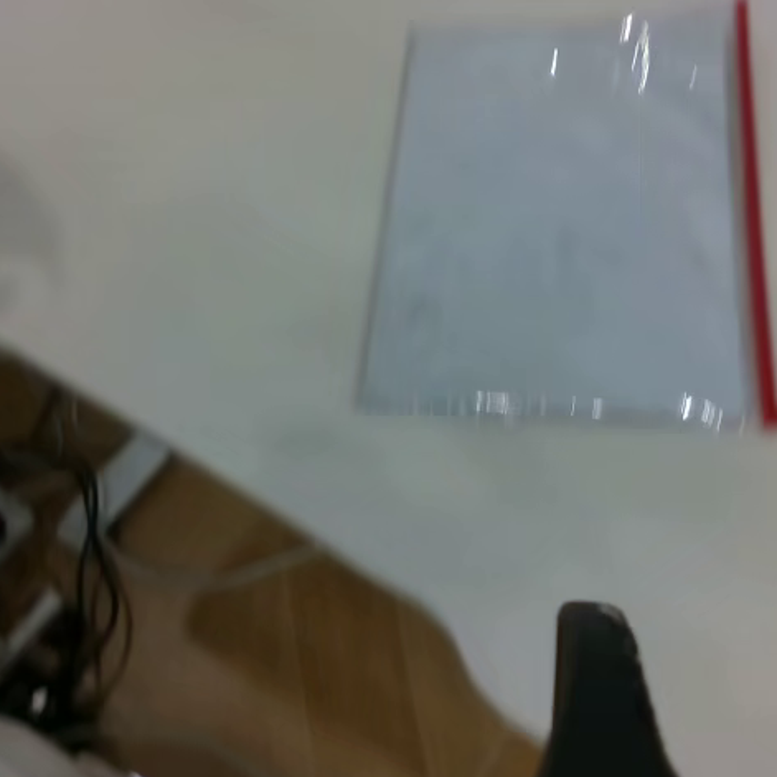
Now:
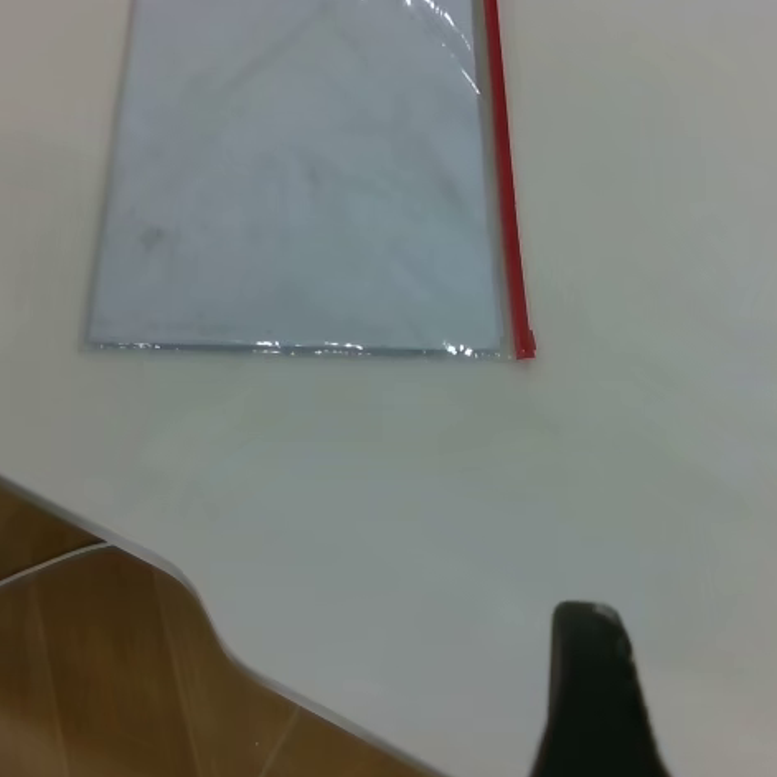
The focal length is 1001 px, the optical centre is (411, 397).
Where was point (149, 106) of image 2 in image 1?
[416, 180]
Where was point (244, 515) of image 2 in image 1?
[498, 569]
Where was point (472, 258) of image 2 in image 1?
[719, 325]
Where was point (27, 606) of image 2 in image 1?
[277, 591]
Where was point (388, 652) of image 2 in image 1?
hidden
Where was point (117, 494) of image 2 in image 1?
[387, 542]
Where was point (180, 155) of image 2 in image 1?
[443, 226]
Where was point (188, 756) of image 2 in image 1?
[417, 743]
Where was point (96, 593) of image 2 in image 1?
[337, 583]
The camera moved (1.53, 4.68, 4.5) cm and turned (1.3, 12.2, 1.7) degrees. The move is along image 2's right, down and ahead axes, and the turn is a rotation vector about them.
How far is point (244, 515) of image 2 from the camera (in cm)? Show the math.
Same point in image 1: (498, 569)
Lens distortion: small
With the camera's turn undone = (498, 569) rotated by (-1.3, -12.2, -1.7) degrees = (289, 594)
Parallax in y = 594 - 515 = 79 px
Pixels from centre = 594 - 397 = 197 px
Depth = (focal length * move down - pixels from centre * move ahead) / parallax = (1001 * 4.68 - 197 * 4.5) / 79 = (4684.68 - 886.5) / 79 = 3798.18 / 79 = 48.1 cm
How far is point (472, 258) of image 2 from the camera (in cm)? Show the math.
Same point in image 1: (719, 325)
Lens distortion: small
With the camera's turn undone = (719, 325) rotated by (-1.3, -12.2, -1.7) degrees = (495, 345)
Parallax in y = 345 - 258 = 87 px
Pixels from centre = 345 - 397 = -52 px
Depth = (focal length * move down - pixels from centre * move ahead) / parallax = (1001 * 4.68 - (-52) * 4.5) / 87 = (4684.68 - (-234)) / 87 = 4918.68 / 87 = 56.5 cm
